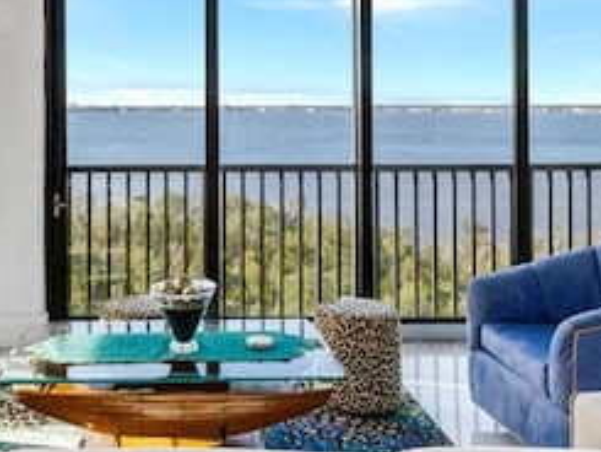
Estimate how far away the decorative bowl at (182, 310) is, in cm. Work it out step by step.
Endpoints: (182, 277), (182, 354)
Real size ≈ 27.4 cm
Size in the image = 354 - 277 = 77 px
Focal length ≈ 840 px
Distance from the camera = focal length × real size / size in the image = 840 × 27.4 / 77 = 298.9 cm
